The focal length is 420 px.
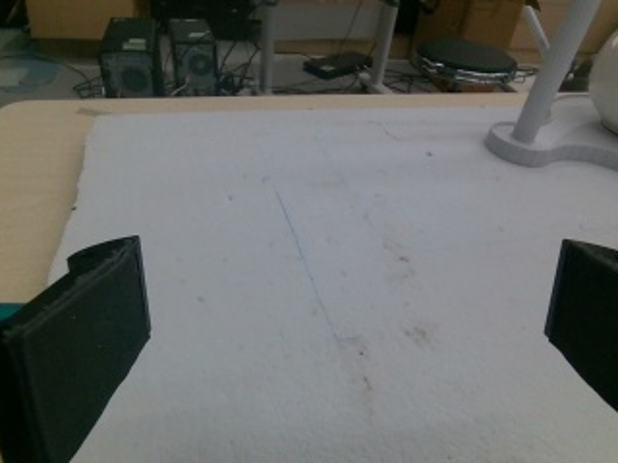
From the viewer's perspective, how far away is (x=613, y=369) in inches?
2.94

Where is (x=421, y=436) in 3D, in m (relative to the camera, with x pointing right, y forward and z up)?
(0.047, 0.174, -0.085)

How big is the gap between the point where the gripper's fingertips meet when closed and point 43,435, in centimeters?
7.5

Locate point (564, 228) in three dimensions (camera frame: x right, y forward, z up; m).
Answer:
(0.182, 0.298, 0.002)

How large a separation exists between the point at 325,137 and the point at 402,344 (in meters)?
0.213

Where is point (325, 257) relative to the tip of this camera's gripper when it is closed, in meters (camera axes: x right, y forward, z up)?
(0.001, 0.137, -0.008)

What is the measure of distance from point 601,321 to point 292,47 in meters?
2.551

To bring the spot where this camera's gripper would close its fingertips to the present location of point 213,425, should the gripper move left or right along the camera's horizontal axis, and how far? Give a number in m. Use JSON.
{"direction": "left", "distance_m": 0.047}

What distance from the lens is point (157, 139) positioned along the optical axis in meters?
0.337

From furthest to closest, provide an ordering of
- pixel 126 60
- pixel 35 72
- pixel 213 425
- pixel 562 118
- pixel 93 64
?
pixel 93 64 → pixel 35 72 → pixel 126 60 → pixel 562 118 → pixel 213 425

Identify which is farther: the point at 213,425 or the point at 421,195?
the point at 421,195

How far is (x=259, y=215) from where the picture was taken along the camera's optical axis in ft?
0.905

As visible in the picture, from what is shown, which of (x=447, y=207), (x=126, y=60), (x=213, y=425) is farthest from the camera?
(x=126, y=60)

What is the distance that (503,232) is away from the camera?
28.8 centimetres

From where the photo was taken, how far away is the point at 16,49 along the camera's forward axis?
2.167 meters

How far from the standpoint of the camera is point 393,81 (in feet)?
7.353

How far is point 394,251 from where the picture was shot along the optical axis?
26.1cm

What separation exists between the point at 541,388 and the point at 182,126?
1.041ft

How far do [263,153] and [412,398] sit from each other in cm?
22.0

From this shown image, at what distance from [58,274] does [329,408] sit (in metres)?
0.159

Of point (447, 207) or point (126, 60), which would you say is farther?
point (126, 60)

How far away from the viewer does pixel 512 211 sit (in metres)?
0.309

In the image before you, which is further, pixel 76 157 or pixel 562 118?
pixel 562 118

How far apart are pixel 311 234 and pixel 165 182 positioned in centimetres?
11.3

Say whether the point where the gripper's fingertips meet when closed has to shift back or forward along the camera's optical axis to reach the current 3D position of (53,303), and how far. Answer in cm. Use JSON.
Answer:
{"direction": "back", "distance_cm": 5.3}

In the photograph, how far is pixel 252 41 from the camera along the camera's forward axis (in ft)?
8.318

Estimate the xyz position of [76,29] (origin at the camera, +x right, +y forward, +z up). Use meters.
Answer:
(-1.149, 2.044, 0.997)
